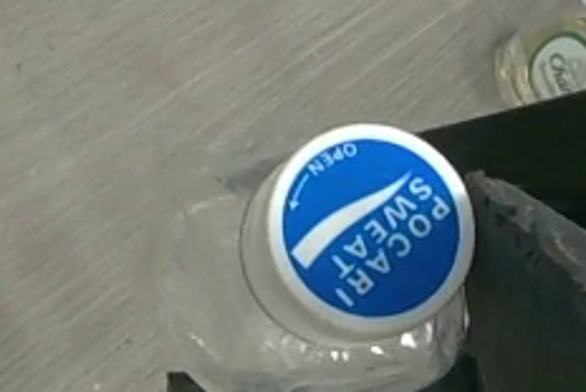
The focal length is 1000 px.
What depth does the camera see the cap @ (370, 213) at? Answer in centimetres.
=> Roughly 13.6 centimetres.
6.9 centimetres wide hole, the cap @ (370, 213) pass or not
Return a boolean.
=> True
